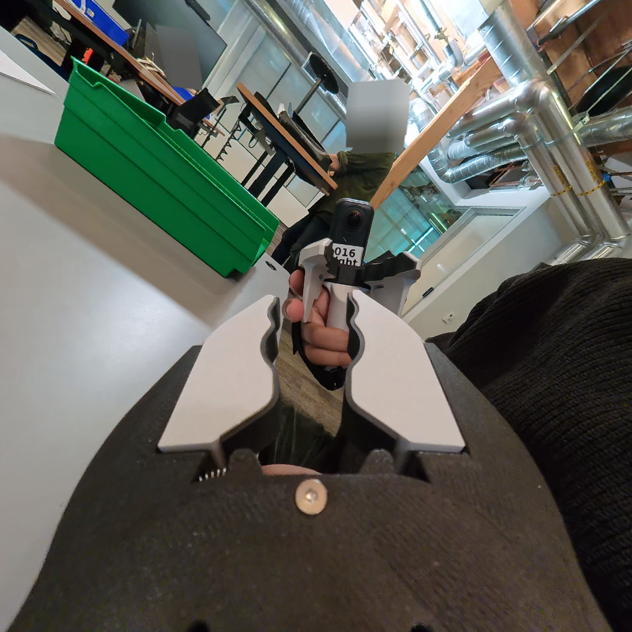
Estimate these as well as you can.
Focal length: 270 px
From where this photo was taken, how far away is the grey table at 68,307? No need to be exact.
Around 19 cm
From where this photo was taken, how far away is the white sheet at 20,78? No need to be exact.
Around 41 cm
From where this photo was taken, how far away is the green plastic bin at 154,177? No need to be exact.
Around 35 cm
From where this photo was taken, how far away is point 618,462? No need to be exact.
Around 17 cm
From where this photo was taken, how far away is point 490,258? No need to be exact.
Around 286 cm
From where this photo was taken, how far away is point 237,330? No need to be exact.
Around 10 cm
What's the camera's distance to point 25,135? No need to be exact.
Around 31 cm
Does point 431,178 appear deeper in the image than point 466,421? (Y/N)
Y
